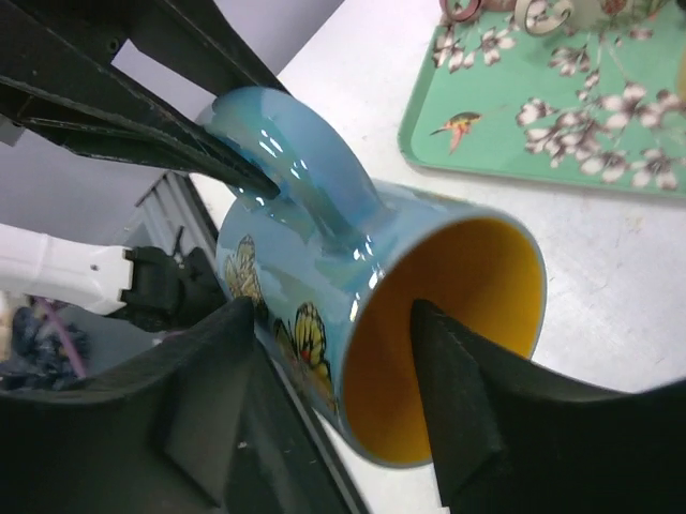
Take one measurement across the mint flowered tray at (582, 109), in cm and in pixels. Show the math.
Physical span ~ 25.4 cm
Opposite edges: (411, 99), (677, 99)
Span in pixels = 677 - 411 = 266 px
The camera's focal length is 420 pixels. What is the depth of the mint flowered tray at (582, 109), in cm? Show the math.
Distance from the camera = focal length * physical span / span in pixels = 420 * 25.4 / 266 = 40.1 cm
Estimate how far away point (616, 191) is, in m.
0.37
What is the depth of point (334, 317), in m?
0.10
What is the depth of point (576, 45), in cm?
42.3
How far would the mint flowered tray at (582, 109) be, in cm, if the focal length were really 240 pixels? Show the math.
Distance from the camera = focal length * physical span / span in pixels = 240 * 25.4 / 266 = 22.9 cm
